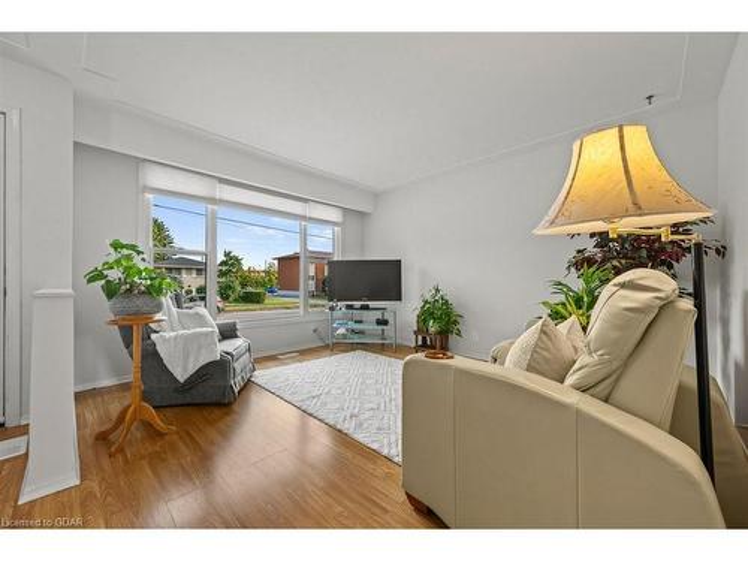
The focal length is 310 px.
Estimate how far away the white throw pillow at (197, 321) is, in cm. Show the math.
Edge pixels: (177, 318), (215, 321)
True size ≈ 34.4 cm
Apparent size = √((215 − 177)² + (321 − 318)²) = 38 px
Distance = focal length × true size ÷ apparent size = 310 × 34.4 ÷ 38 = 280.6 cm
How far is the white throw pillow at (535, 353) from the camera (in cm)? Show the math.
Edge pixels: (547, 317), (516, 368)
True size ≈ 22.1 cm
Apparent size = √((547 − 516)² + (368 − 317)²) = 60 px
Distance = focal length × true size ÷ apparent size = 310 × 22.1 ÷ 60 = 114.2 cm
